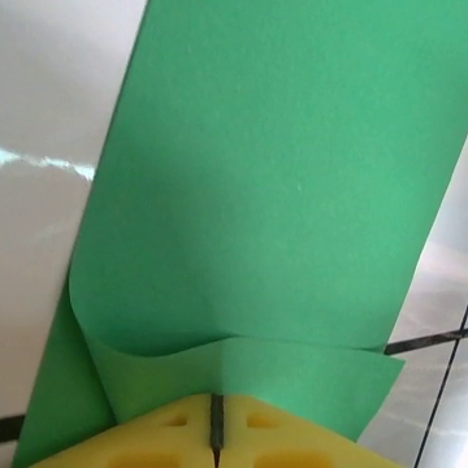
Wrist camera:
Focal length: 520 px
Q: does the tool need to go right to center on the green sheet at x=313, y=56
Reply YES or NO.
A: YES
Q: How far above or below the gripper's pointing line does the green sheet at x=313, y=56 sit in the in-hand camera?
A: up: 2.4 in
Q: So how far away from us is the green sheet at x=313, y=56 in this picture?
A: 3.5 in
